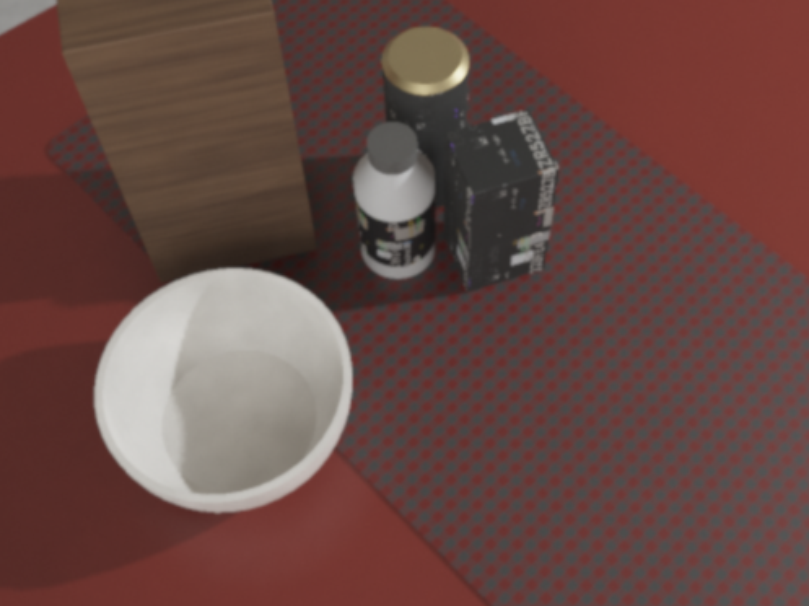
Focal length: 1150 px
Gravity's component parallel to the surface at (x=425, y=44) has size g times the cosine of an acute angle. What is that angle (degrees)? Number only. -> 90
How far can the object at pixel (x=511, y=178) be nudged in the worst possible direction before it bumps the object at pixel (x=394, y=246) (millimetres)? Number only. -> 7
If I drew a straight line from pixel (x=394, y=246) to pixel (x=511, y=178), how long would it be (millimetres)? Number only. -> 105
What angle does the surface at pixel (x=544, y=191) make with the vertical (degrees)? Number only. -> 0
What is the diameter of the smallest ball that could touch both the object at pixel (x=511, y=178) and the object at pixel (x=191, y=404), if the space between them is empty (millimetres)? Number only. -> 97
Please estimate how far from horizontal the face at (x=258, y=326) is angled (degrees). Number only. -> 61
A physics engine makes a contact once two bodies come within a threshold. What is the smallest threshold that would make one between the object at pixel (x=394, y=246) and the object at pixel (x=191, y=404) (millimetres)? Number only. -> 62
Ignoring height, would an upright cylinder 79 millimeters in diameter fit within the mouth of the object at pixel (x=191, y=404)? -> Yes
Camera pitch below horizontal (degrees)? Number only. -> 61
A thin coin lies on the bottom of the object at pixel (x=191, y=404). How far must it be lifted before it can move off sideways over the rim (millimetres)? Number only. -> 60
